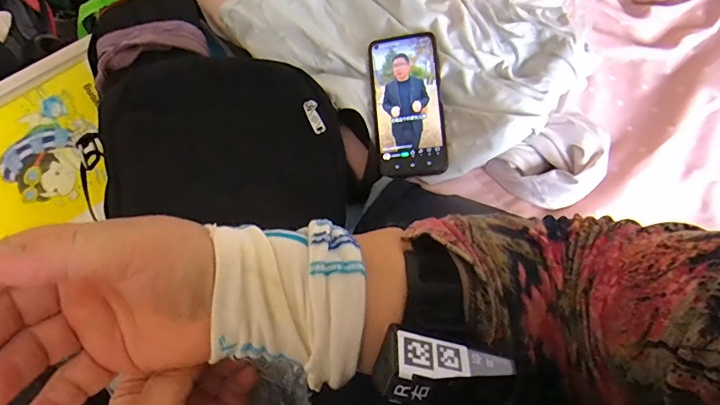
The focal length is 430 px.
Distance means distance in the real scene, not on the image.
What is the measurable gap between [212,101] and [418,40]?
9.26 inches

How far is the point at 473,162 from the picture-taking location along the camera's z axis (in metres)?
0.47

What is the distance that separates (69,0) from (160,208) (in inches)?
34.52

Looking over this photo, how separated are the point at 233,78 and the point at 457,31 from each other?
25.2 cm

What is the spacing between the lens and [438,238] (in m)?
0.25

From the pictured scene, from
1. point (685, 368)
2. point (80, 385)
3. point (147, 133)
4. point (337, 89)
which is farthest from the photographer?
point (337, 89)

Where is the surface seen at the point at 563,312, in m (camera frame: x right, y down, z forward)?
(0.114, 0.062, 0.242)

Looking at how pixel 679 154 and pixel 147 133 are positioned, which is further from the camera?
pixel 679 154

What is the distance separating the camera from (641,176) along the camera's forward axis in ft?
1.63

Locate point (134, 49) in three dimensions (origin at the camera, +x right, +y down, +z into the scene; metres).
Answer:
(-0.242, -0.164, 0.461)

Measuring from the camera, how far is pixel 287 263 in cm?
23.4

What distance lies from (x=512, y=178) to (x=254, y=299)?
34.6cm

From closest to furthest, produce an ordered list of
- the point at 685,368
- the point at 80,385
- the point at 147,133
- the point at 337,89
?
the point at 685,368 → the point at 80,385 → the point at 147,133 → the point at 337,89

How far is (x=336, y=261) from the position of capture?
235 millimetres

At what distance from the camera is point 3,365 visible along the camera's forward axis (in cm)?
20.4

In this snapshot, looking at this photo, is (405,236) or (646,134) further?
(646,134)

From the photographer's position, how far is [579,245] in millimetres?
258

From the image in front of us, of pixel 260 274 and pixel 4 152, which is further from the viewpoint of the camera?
pixel 4 152

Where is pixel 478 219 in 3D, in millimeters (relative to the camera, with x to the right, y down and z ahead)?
(75, 11, 273)

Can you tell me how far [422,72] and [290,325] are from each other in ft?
1.13

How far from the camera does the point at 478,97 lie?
1.533ft

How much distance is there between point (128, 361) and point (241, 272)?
0.272 ft

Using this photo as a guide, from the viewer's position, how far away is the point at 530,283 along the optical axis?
0.25m
